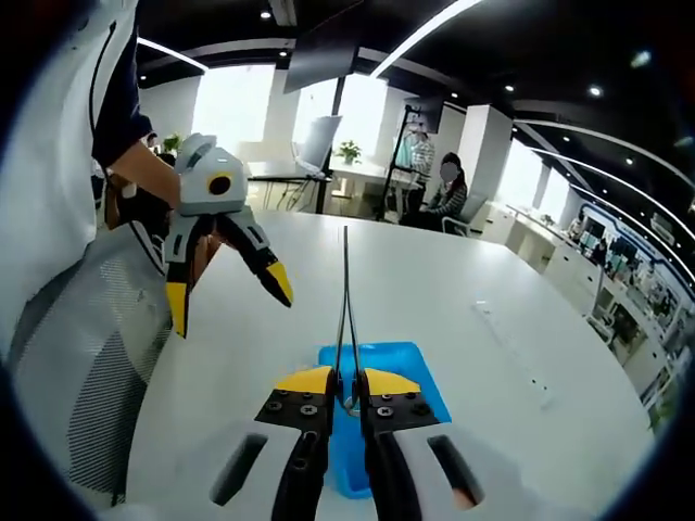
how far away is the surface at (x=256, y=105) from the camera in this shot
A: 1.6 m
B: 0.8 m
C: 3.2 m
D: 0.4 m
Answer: C
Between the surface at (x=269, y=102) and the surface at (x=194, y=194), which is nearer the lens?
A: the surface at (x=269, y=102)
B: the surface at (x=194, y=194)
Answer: B
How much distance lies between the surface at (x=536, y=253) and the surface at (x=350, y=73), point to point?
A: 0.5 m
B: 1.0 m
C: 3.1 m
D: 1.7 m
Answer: C
